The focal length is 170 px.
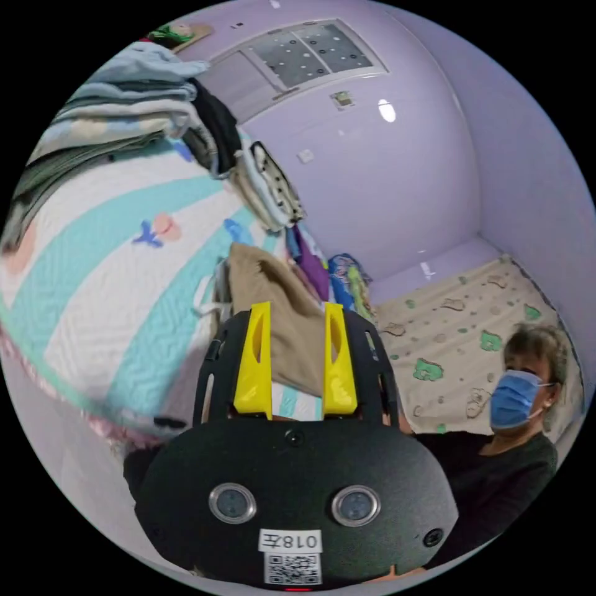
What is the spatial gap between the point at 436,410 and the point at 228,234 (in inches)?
66.47

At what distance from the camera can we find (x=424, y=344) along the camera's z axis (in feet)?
4.246

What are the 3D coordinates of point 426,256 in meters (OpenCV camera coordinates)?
(1.680, -0.608, 1.904)

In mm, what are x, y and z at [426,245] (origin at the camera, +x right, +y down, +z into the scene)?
(1605, -722, 1793)

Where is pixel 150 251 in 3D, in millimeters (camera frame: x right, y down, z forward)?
(-194, -67, 170)

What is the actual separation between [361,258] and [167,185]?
1.993 metres

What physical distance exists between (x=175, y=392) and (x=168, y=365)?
0.107 feet

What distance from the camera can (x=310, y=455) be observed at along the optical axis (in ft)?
0.136

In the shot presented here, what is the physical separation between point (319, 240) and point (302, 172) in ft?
2.340

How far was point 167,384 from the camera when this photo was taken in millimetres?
149

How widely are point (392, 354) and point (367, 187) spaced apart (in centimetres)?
158.6

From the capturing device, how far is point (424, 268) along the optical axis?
6.117 feet

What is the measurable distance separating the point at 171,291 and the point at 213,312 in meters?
0.079

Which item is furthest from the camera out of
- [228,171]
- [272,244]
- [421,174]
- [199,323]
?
[421,174]

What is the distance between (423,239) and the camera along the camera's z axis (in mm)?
1741

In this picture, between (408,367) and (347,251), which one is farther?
(347,251)

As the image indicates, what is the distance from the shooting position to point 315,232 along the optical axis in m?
1.707

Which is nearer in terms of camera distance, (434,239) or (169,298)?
(169,298)

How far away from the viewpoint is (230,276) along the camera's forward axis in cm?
25.1

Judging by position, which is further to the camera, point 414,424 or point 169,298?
point 414,424

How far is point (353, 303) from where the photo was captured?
1.440 meters

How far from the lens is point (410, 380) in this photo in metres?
1.192

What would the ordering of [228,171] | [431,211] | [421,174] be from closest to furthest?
[228,171] < [421,174] < [431,211]
